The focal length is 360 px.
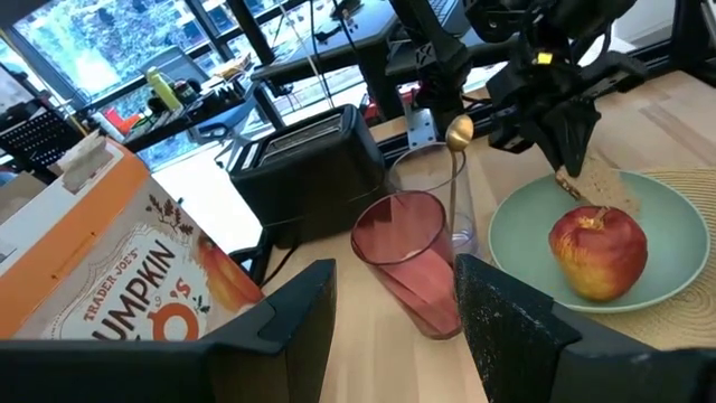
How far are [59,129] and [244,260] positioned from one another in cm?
179.4

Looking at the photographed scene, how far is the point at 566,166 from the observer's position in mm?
400

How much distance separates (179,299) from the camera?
0.268 metres

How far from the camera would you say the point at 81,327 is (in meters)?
0.202

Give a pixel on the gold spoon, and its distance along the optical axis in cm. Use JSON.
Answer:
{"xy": [458, 134], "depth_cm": 38.8}

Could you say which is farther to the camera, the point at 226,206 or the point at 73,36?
the point at 73,36

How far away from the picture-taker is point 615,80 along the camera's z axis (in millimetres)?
369

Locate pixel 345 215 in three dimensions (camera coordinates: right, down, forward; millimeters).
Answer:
(-26, 16, 575)

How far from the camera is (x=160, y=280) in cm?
25.8

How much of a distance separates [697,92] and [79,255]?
0.731m

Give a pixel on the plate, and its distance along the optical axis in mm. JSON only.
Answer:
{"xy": [527, 237], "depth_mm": 430}

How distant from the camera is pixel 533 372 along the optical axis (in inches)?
2.58

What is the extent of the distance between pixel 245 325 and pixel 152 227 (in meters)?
0.246

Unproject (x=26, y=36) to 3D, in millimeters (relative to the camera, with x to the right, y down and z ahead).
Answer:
(-2653, -1339, 2846)

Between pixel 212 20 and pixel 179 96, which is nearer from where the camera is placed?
pixel 179 96

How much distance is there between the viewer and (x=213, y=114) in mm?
1924

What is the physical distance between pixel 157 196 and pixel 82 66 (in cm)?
370.8

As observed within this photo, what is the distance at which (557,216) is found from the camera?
43.3cm

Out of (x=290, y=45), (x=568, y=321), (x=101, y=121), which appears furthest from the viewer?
(x=101, y=121)
